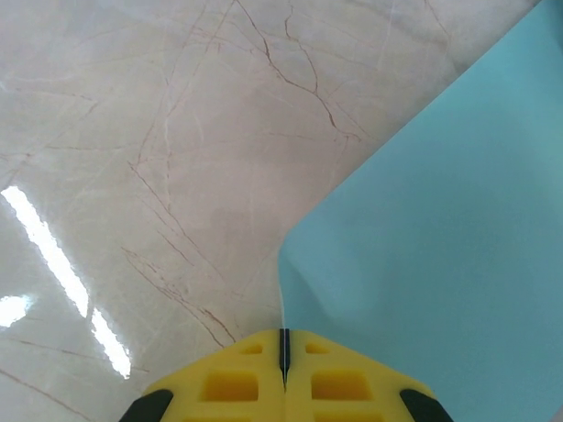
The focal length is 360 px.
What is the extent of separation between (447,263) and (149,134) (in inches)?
3.79

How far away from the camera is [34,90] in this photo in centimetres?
9.9

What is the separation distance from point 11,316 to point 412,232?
0.11 meters

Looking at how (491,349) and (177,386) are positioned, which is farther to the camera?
(491,349)

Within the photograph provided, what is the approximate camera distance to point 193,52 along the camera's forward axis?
0.348 feet

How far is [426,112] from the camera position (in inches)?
4.51

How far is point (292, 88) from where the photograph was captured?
0.11 metres

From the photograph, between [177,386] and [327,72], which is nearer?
[177,386]

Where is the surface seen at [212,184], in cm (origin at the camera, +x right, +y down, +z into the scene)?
(-2.0, -0.7, 10.3)

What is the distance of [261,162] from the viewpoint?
106mm

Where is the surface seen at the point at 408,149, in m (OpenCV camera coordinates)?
(0.040, -0.019, 0.112)

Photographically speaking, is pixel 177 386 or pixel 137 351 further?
pixel 137 351

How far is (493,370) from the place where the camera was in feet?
0.36

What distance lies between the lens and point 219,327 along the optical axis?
0.10 metres

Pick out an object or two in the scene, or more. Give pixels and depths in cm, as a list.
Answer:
- paper (449,232): 11.1 cm

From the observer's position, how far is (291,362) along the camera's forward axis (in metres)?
0.07

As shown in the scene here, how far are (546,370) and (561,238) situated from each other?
0.04 metres

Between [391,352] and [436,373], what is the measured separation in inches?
0.61
